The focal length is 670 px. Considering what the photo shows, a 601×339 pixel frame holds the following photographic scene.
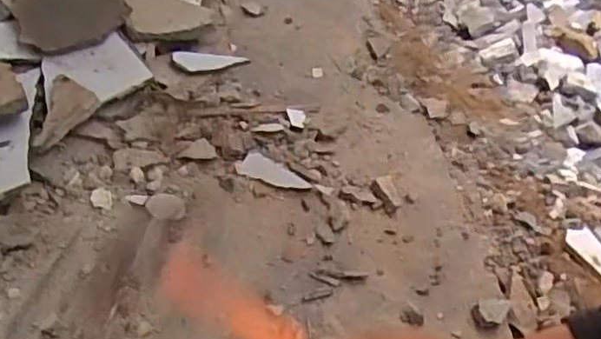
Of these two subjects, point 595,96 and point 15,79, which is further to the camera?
point 595,96

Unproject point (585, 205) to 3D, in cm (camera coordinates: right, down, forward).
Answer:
(32.9, 4.2, 78.7)

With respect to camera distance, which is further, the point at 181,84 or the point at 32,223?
the point at 181,84

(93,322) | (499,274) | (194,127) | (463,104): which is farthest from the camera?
(463,104)

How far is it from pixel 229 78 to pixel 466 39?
1.319 feet

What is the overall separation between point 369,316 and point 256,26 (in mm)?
477

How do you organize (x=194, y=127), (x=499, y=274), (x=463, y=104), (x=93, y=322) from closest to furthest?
(x=93, y=322) → (x=499, y=274) → (x=194, y=127) → (x=463, y=104)

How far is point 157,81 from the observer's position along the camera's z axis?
0.791 m

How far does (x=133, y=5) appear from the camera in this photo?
2.798 ft

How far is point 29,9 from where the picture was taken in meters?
0.857

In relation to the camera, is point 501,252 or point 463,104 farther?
point 463,104

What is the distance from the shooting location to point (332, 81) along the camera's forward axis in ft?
2.866

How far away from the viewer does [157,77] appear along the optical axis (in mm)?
796

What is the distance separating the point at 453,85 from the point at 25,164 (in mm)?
558

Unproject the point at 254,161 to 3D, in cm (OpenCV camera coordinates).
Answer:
(-5.2, -0.9, 74.6)

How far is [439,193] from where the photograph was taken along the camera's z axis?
76.3 cm

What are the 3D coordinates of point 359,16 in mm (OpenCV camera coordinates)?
(89, -229, 1009)

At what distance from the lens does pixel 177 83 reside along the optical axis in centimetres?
79.7

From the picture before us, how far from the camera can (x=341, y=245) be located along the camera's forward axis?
68.9 cm

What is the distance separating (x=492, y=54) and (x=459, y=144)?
231mm

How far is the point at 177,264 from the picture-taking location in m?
0.656

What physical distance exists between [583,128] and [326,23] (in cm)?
37.8

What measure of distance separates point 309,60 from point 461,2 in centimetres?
32.2
